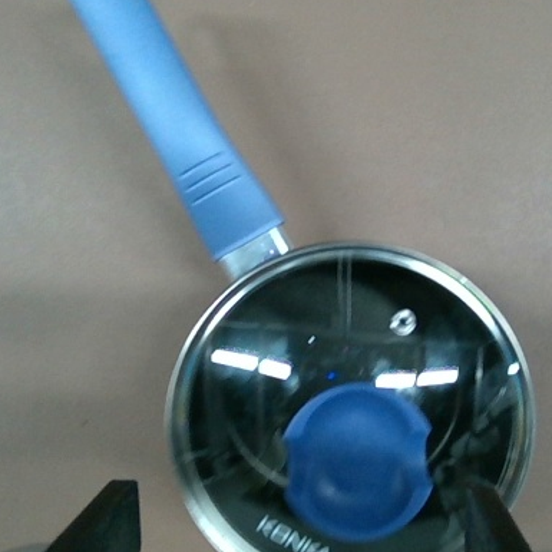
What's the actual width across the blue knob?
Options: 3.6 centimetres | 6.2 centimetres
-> 6.2 centimetres
